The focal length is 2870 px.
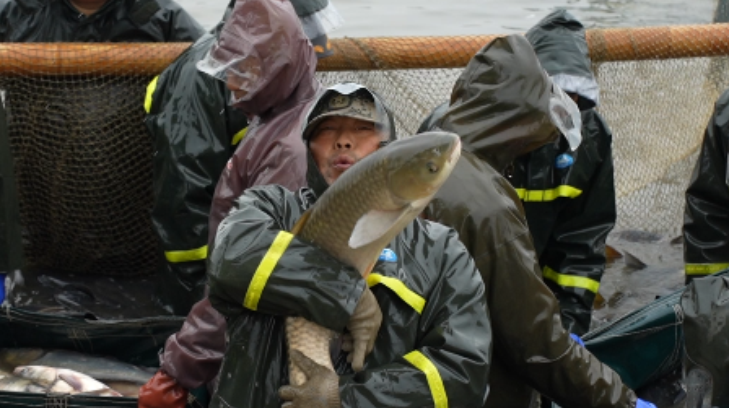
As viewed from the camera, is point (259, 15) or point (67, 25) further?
point (67, 25)

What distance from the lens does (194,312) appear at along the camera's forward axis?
9391mm

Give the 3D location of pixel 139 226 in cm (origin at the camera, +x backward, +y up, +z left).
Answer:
(-1445, -11, 114)

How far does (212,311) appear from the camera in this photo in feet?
30.3

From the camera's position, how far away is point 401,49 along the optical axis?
1379cm

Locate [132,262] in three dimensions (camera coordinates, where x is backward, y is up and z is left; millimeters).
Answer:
(-14602, -298, 1180)

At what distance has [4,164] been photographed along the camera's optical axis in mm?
11925

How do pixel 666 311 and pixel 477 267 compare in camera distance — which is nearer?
pixel 477 267

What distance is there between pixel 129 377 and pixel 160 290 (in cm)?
214

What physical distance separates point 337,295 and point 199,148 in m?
5.14

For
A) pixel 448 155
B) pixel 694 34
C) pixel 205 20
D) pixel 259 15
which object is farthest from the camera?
pixel 205 20

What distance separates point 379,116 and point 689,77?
6750mm

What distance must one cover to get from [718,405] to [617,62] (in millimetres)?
5594

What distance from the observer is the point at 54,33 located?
14.4m

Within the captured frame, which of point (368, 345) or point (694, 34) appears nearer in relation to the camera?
point (368, 345)

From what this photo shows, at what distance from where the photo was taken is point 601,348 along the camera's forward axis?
11.1 m

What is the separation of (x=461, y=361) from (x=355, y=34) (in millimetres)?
20658

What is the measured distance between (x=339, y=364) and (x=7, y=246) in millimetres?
4725

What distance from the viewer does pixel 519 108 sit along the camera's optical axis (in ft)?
30.6

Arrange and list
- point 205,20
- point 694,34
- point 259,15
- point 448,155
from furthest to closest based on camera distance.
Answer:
point 205,20
point 694,34
point 259,15
point 448,155

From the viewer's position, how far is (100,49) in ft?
44.3

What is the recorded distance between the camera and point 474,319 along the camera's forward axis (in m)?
7.70

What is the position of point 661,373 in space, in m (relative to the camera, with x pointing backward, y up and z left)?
(-11.34, -0.67, -1.17)
